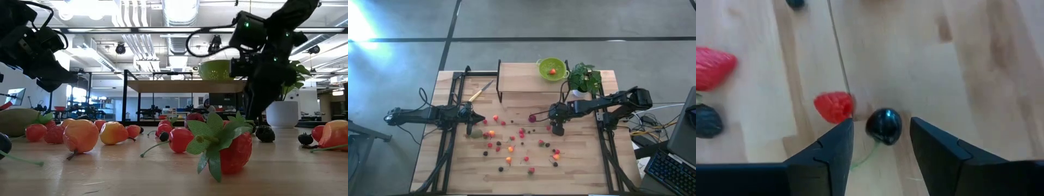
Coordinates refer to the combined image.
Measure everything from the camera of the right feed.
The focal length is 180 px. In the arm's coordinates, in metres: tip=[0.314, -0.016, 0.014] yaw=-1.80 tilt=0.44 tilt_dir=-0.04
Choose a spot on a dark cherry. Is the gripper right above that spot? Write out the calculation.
Dark cherry: at (884, 126)
Where the gripper would land: (885, 127)
Offset right in the image ≈ 0.000 m
Offset up in the image ≈ 0.001 m
Image right, in the arm's axes = (cos(yaw), sin(yaw)) = (cos(-1.80), sin(-1.80)) = (-0.227, -0.974)
Image up, in the arm's axes = (-sin(yaw), cos(yaw)) = (0.974, -0.227)
Move = offset right × image right + offset up × image up = 0.000 × (-0.227, -0.974) + 0.001 × (0.974, -0.227) = (0.001, 0.000) m
Target = tip + move = (0.314, -0.016) + (0.001, 0.000) = (0.315, -0.016) m
Distance to move = √(0.001² + 0.000²) = 0.001 m
Lined up (within 0.02 m)? 0.001 < 0.02, so yes
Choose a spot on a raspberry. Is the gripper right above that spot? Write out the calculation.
Raspberry: at (833, 107)
Where the gripper would land: (885, 127)
Offset right in the image ≈ -0.034 m
Offset up in the image ≈ 0.014 m
Image right, in the arm's axes = (cos(yaw), sin(yaw)) = (cos(-1.80), sin(-1.80)) = (-0.227, -0.974)
Image up, in the arm's axes = (-sin(yaw), cos(yaw)) = (0.974, -0.227)
Move = offset right × image right + offset up × image up = -0.034 × (-0.227, -0.974) + 0.014 × (0.974, -0.227) = (0.021, 0.030) m
Target = tip + move = (0.314, -0.016) + (0.021, 0.030) = (0.335, 0.014) m
Distance to move = √(0.021² + 0.030²) = 0.037 m
Lined up (within 0.02 m)? 0.037 ≥ 0.02, so no
